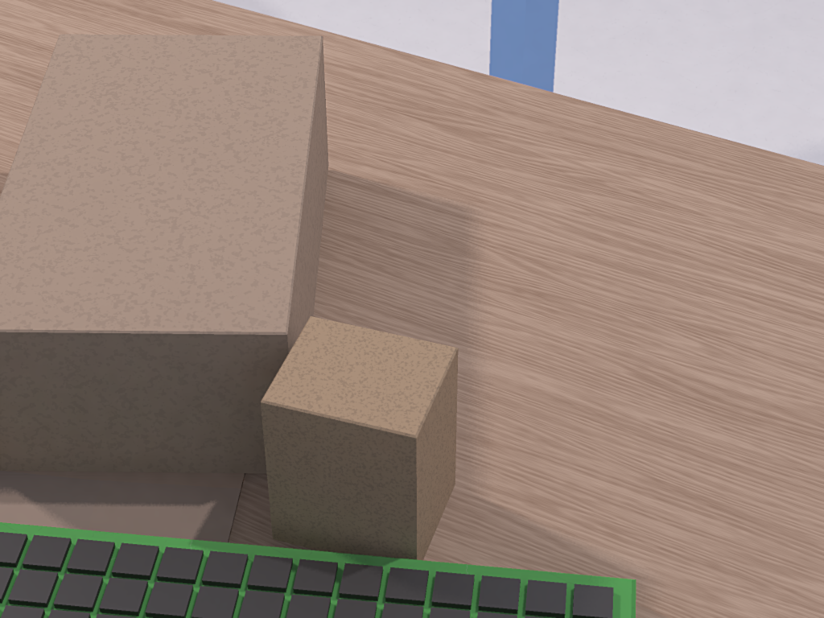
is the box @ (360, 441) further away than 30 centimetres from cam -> yes
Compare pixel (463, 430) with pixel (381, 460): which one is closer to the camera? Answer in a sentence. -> It looks like pixel (381, 460) is nearer.
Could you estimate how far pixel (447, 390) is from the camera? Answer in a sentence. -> The depth is 66.0 centimetres.
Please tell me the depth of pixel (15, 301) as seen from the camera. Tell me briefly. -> Roughly 68.2 centimetres.
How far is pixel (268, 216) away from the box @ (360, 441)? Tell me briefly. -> Roughly 14.0 centimetres in a straight line.
